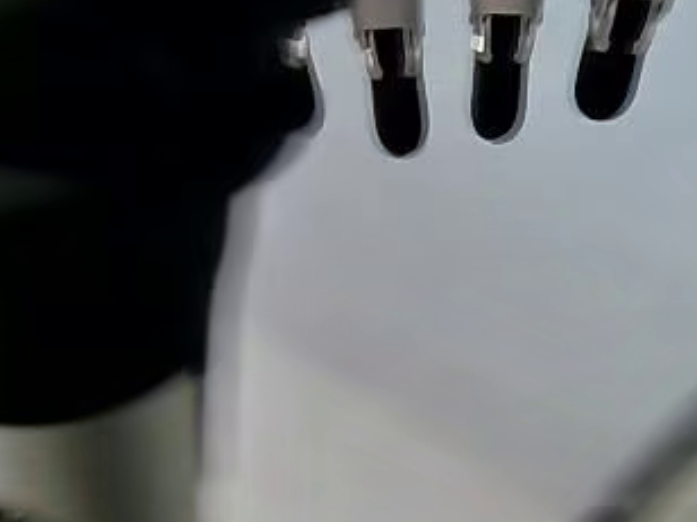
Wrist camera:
- depth of the surface at x=55, y=498
Answer in centimeters. Round it. Digits only.
= 12
- which one closer to camera, the surface at x=170, y=446 or the surface at x=643, y=405?
= surface at x=170, y=446
- Estimate how far from the lens the surface at x=372, y=281 is. Answer in centimeters. Round it. Digits only.
= 122
